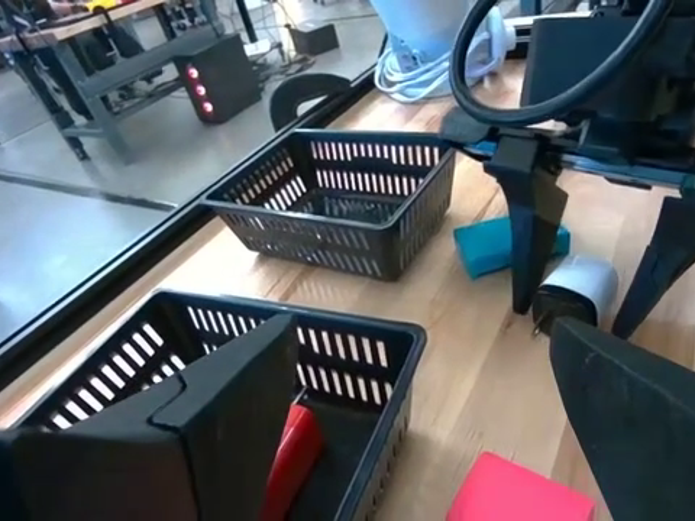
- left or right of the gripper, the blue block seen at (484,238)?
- For the blue block seen at (484,238), it's right.
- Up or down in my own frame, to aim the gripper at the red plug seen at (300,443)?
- For pointing at the red plug seen at (300,443), the required vertical shift in the gripper's own frame is down.
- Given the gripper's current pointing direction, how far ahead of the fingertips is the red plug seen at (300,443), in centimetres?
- Around 6.1 centimetres forward.
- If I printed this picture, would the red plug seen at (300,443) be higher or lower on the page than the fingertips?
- The red plug seen at (300,443) is lower in the picture.
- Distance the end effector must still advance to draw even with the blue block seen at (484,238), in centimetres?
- The blue block seen at (484,238) is 17.8 centimetres ahead.
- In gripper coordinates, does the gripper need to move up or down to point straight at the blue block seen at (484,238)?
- In the gripper frame, pointing straight at the blue block seen at (484,238) requires the gripper to move down.
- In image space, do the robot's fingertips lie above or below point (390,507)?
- In the camera image, the robot's fingertips are above point (390,507).
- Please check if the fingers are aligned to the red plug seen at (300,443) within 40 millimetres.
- No.
